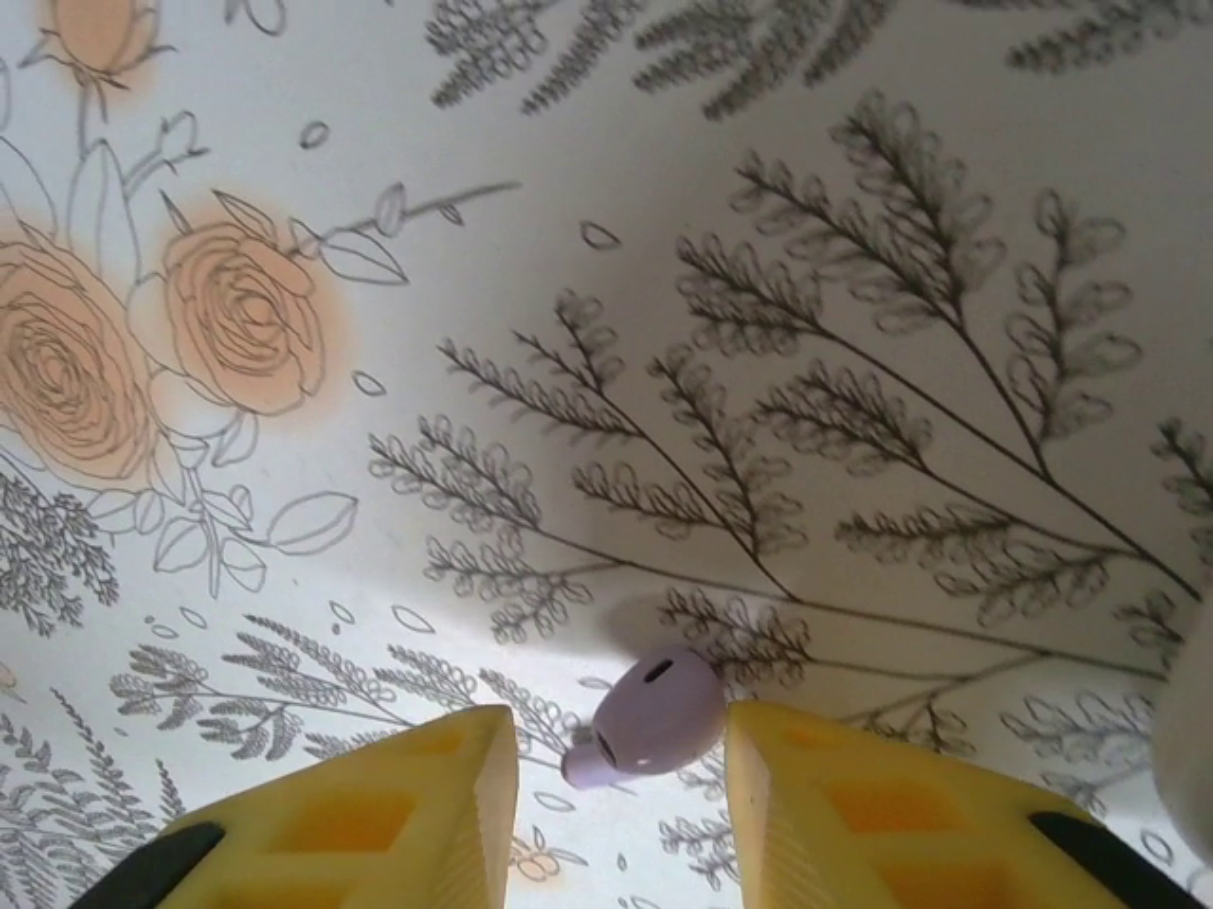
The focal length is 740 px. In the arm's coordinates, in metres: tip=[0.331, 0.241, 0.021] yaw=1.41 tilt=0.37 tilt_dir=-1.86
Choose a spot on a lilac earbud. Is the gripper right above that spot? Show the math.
Lilac earbud: pixel (658, 718)
Spot straight below the gripper: (621, 735)
Offset right in the image ~ 0.005 m
Offset up in the image ~ 0.003 m
Image right, in the arm's axes = (cos(yaw), sin(yaw)) = (cos(1.41), sin(1.41)) = (0.160, 0.987)
Image up, in the arm's axes = (-sin(yaw), cos(yaw)) = (-0.987, 0.160)
Move = offset right * image right + offset up * image up = 0.005 * (0.160, 0.987) + 0.003 * (-0.987, 0.160) = (-0.002, 0.005) m
New position = tip + move = (0.331, 0.241) + (-0.002, 0.005) = (0.329, 0.246) m
Length of the move = sqrt((-0.002)**2 + 0.005**2) = 0.005 m
Lined up (within 0.02 m)? 0.005 < 0.02, so yes
